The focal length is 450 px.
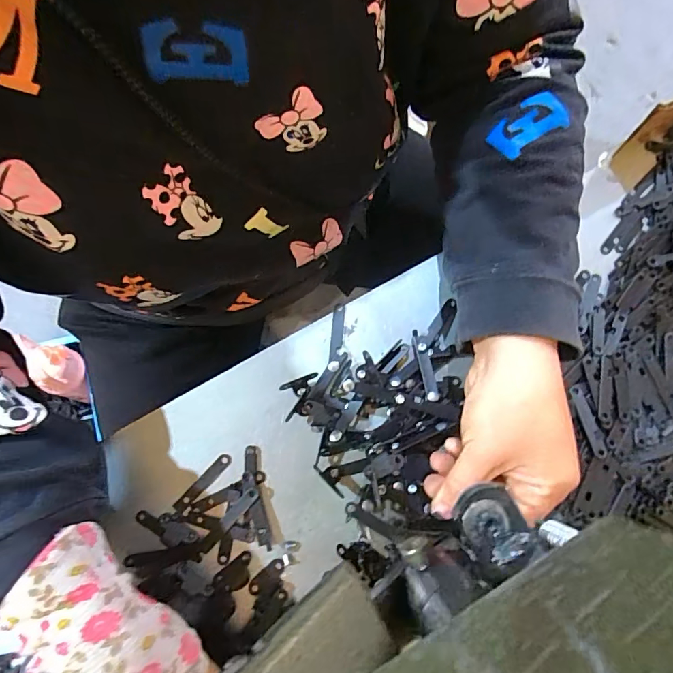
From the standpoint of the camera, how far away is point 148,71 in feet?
0.705

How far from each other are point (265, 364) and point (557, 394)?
7.70 inches

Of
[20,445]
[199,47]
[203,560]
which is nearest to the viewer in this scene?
[199,47]

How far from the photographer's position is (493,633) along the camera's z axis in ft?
0.298

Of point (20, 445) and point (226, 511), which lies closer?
point (20, 445)

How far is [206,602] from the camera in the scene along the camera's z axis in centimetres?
30.5

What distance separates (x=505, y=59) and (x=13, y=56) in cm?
26.1

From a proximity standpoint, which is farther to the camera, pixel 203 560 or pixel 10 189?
pixel 203 560

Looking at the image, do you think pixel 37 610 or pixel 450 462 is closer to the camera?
pixel 37 610

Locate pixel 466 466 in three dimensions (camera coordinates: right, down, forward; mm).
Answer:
(75, 75, 262)

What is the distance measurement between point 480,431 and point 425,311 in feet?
0.390

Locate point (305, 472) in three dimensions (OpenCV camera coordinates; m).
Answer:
(-0.022, 0.097, 0.324)

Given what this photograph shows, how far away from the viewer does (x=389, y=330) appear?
0.348 m

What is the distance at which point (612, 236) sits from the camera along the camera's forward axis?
14.50 inches

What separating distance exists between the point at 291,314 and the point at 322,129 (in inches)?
15.41

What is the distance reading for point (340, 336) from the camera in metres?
0.343

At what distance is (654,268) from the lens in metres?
0.356

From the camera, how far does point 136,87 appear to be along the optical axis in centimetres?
21.2

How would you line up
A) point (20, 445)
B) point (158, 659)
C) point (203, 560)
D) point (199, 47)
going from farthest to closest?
point (203, 560), point (20, 445), point (158, 659), point (199, 47)

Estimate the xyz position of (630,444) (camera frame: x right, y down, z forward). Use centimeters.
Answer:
(20.8, 7.6, 32.2)

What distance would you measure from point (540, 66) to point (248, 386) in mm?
285

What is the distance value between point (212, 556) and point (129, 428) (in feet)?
0.354

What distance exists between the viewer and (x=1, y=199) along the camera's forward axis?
21.6cm
